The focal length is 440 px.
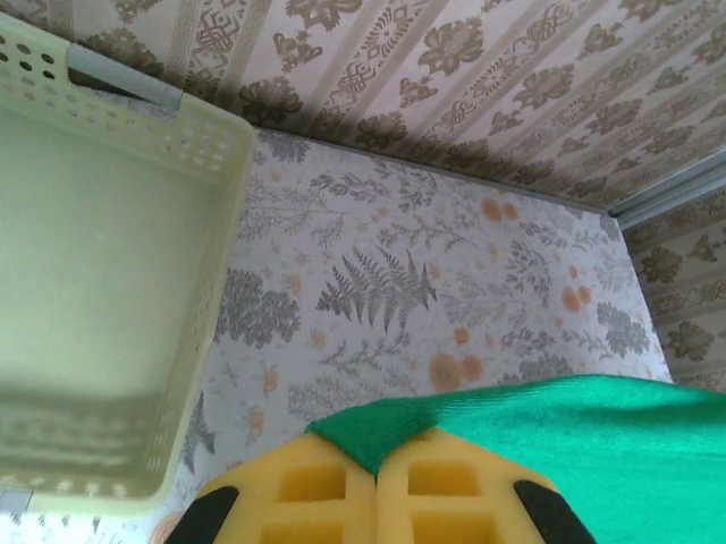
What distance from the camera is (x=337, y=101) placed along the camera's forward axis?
1.598 feet

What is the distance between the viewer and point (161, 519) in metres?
0.312

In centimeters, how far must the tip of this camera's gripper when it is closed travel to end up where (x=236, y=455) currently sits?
30.1

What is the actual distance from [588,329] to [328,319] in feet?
1.395

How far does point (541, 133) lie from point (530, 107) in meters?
0.066

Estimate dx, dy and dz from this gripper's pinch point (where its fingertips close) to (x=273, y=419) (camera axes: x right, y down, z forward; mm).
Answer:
(-81, 92, 283)

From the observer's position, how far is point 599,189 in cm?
77.2

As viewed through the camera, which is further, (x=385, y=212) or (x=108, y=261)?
(x=385, y=212)

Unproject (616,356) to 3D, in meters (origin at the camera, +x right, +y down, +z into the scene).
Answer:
(0.377, 0.127, 0.663)

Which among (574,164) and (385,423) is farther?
(574,164)

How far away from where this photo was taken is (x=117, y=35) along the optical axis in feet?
1.234

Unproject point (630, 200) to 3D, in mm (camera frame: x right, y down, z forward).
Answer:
(493, -136, 820)

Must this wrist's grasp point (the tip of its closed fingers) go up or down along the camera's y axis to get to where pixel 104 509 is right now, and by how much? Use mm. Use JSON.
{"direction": "down", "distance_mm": 93}

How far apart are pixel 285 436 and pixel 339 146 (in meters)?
0.335

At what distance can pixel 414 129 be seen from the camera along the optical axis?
0.550 meters

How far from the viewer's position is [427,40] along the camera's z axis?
0.424 metres

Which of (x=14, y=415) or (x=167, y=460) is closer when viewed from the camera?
(x=167, y=460)

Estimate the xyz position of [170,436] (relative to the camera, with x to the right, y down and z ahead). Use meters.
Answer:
(-0.122, 0.102, 0.273)

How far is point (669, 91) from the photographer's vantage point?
54.5 centimetres

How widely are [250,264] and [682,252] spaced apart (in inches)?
29.78

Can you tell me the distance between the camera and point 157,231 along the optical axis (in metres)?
0.380

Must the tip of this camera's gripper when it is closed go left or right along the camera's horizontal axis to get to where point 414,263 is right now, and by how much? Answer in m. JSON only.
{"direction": "right", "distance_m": 0.054}

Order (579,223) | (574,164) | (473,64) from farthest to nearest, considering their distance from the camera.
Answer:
1. (579,223)
2. (574,164)
3. (473,64)

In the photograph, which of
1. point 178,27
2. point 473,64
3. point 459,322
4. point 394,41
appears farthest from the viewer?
point 459,322

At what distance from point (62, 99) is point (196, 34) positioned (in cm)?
12.3

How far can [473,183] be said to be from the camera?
0.636m

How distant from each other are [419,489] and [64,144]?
41.7 cm
